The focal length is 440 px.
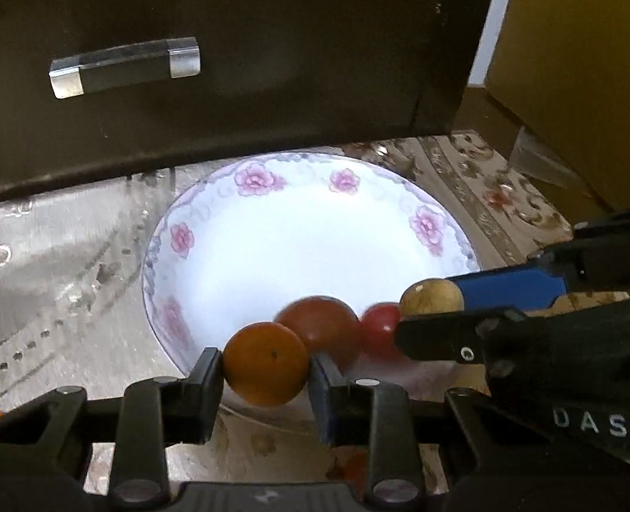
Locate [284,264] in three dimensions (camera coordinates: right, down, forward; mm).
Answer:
(-18, 5, 256)

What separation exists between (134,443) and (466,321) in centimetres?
11.0

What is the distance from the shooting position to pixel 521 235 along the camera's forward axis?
1.008ft

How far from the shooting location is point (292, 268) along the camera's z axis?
0.255 meters

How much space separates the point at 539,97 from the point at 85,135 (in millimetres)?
806

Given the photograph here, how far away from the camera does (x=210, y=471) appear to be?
0.180m

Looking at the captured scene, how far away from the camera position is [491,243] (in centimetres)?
29.8

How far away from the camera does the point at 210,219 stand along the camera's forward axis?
10.08 inches

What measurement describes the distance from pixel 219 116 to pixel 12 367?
20.9cm

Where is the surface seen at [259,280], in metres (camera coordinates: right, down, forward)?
(-0.031, 0.014, 0.246)

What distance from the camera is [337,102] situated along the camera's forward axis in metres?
0.316

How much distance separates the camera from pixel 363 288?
0.252 m

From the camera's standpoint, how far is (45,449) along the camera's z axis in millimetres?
60

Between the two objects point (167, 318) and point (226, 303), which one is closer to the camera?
point (167, 318)

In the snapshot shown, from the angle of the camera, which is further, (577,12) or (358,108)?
(577,12)

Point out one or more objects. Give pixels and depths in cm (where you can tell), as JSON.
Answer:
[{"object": "white flowered plate", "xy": [238, 226], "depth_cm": 26.4}, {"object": "tan fruit", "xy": [429, 299], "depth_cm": 16.5}, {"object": "clear handle", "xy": [122, 66]}, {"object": "yellow cabinet", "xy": [616, 25]}]

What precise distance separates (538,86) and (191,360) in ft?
2.745

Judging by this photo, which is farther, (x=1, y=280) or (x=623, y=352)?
(x=1, y=280)
